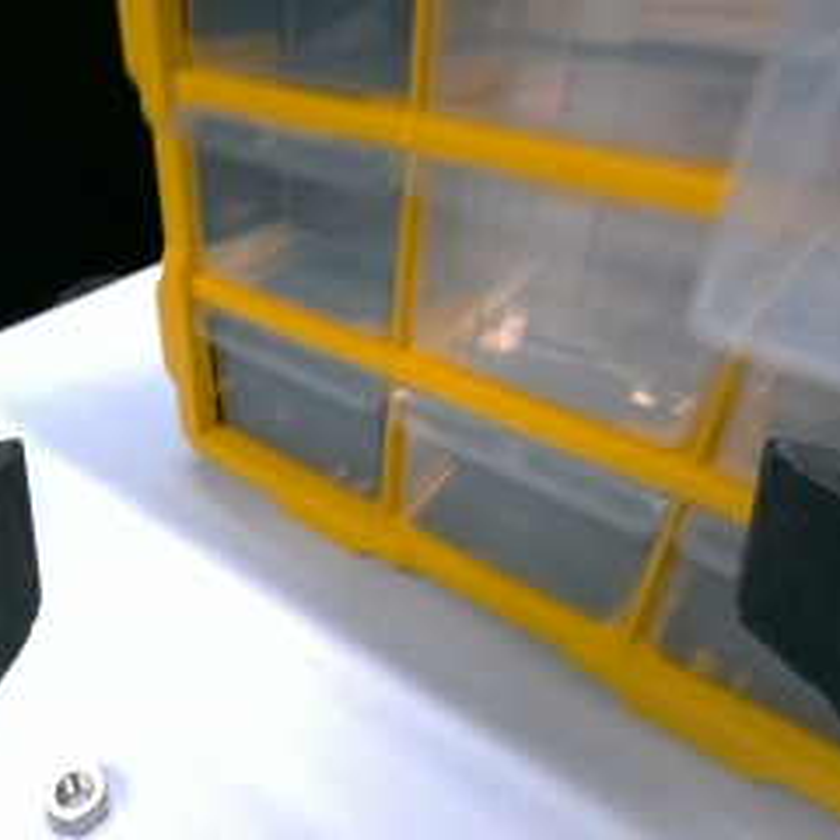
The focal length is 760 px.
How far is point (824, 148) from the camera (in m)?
0.12
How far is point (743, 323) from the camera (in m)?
0.14
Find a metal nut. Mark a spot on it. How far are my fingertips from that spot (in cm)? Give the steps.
Where the fingertips would meet: pixel (377, 464), depth ≈ 11.2 cm
Metal nut: pixel (78, 806), depth ≈ 28.4 cm
Ahead = object depth − fingertip depth = 28.4 − 11.2 = 17.2 cm
Right of the fingertips ≈ -9.8 cm
Down from the fingertips ≈ 13.9 cm
Total distance = √(ahead² + right² + down²) = √(17.2² + (-9.8)² + 13.9²) = 24.2 cm
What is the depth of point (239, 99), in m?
0.31
